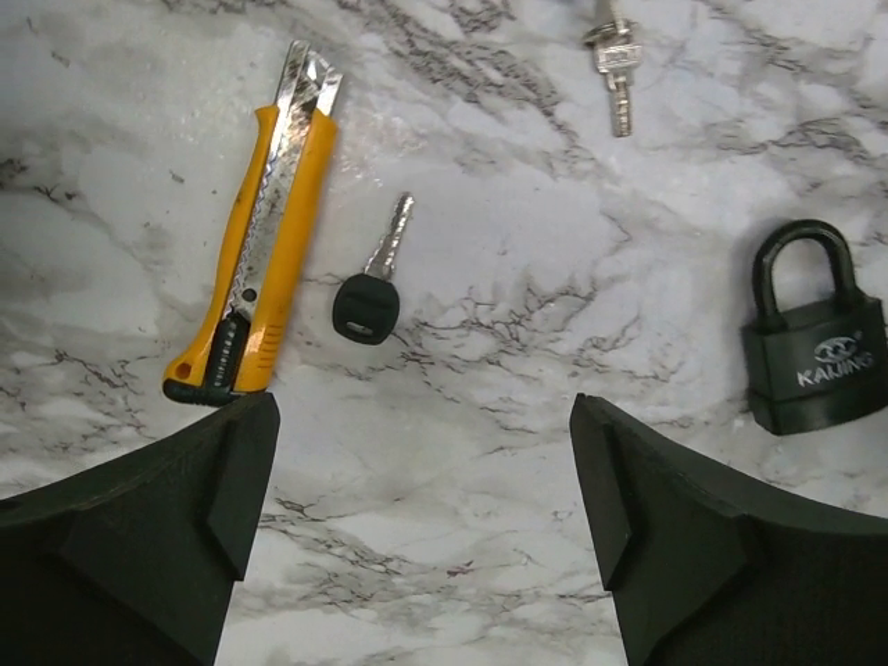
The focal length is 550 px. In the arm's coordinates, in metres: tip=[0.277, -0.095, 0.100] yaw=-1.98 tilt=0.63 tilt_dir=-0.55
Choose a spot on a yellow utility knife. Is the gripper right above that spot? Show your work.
Yellow utility knife: at (229, 360)
Spot straight below the gripper: (411, 333)
Error right in the picture ≈ -0.072 m
Error up in the picture ≈ -0.005 m
Picture right, in the arm's axes = (cos(yaw), sin(yaw)) = (cos(-1.98), sin(-1.98)) = (-0.398, -0.917)
Picture up, in the arm's axes = (-sin(yaw), cos(yaw)) = (0.917, -0.398)
Move = error right × picture right + error up × picture up = -0.072 × (-0.398, -0.917) + (-0.005) × (0.917, -0.398) = (0.024, 0.068) m
Goal = tip + move = (0.277, -0.095) + (0.024, 0.068) = (0.301, -0.027) m
Length of the move = √(0.024² + 0.068²) = 0.072 m
Lined up (within 0.02 m)? 0.072 ≥ 0.02, so no
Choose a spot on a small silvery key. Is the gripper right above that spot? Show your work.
Small silvery key: at (612, 40)
Spot straight below the gripper: (411, 333)
Error right in the picture ≈ 0.078 m
Error up in the picture ≈ 0.114 m
Picture right, in the arm's axes = (cos(yaw), sin(yaw)) = (cos(-1.98), sin(-1.98)) = (-0.398, -0.917)
Picture up, in the arm's axes = (-sin(yaw), cos(yaw)) = (0.917, -0.398)
Move = error right × picture right + error up × picture up = 0.078 × (-0.398, -0.917) + 0.114 × (0.917, -0.398) = (0.073, -0.117) m
Goal = tip + move = (0.277, -0.095) + (0.073, -0.117) = (0.350, -0.212) m
Length of the move = √(0.073² + (-0.117)²) = 0.138 m
Lined up (within 0.02 m)? 0.138 ≥ 0.02, so no
